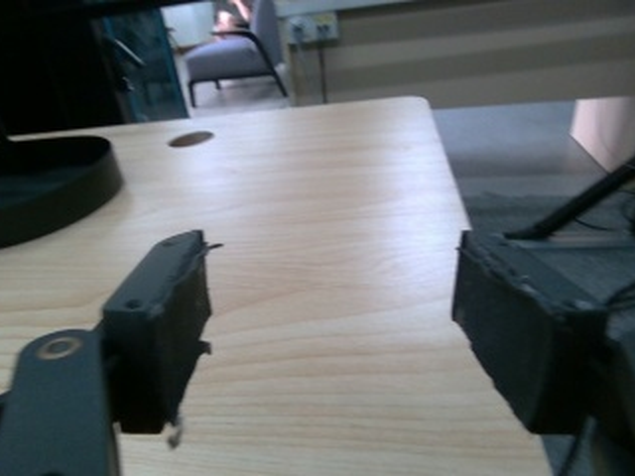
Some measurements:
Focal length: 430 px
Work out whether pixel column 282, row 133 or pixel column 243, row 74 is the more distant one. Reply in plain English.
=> Pixel column 243, row 74, I'd say.
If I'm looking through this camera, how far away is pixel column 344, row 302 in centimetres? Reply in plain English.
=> Looks like 20.3 cm.
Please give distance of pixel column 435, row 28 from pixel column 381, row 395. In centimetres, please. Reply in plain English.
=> Best guess: 138.3 cm.
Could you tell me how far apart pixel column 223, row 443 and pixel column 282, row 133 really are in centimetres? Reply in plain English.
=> Looks like 33.5 cm.
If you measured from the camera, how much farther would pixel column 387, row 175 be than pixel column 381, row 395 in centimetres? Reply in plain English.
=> About 16.2 cm further away.
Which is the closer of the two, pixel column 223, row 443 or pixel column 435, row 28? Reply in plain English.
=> I'd say pixel column 223, row 443.
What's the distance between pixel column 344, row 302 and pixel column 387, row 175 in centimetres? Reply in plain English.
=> 14.4 cm or so.
